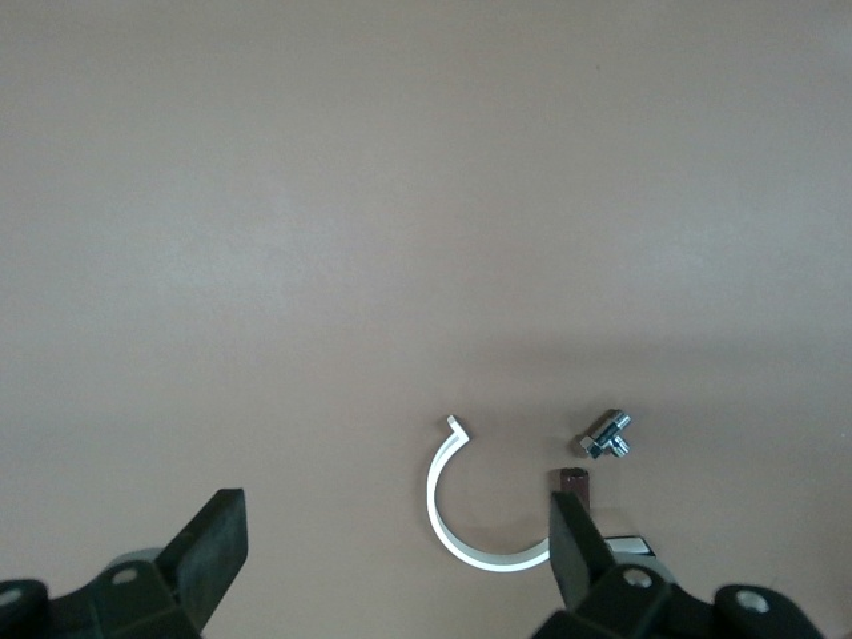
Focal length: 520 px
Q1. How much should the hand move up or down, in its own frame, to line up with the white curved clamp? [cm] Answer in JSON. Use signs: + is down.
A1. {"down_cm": 22}

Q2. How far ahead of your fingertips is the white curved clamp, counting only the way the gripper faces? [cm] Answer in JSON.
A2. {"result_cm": 37}

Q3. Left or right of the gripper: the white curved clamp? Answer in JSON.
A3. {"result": "right"}

